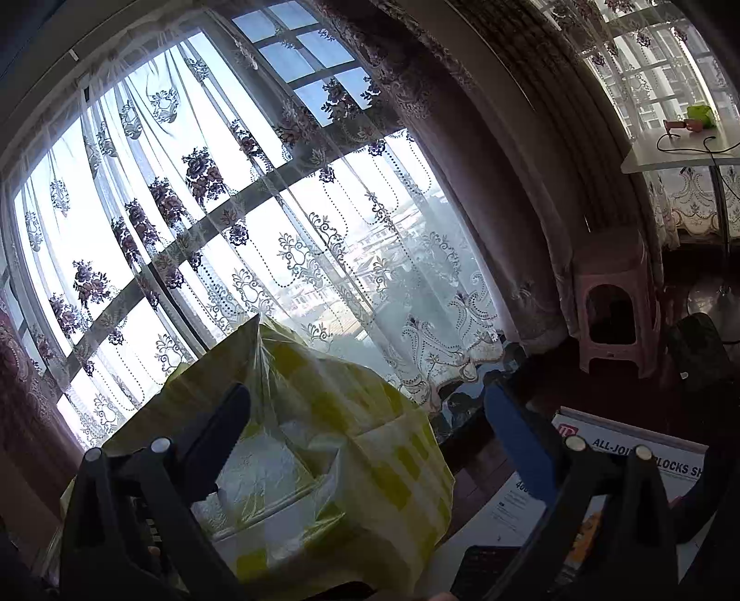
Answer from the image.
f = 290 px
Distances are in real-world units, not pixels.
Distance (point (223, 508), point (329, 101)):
46 in
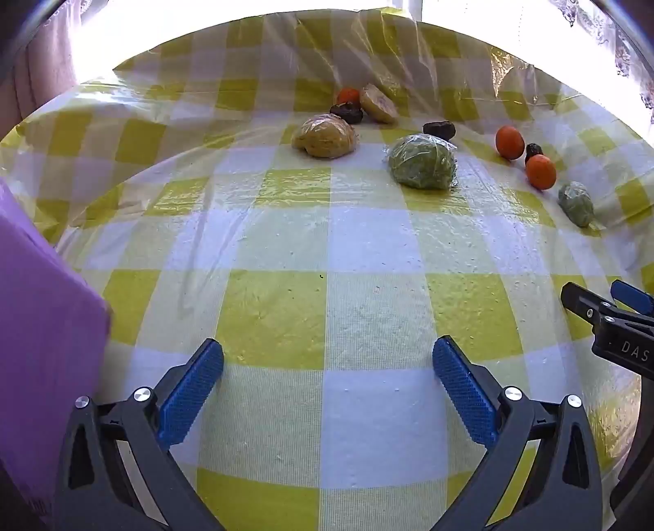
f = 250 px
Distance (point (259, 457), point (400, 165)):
9 in
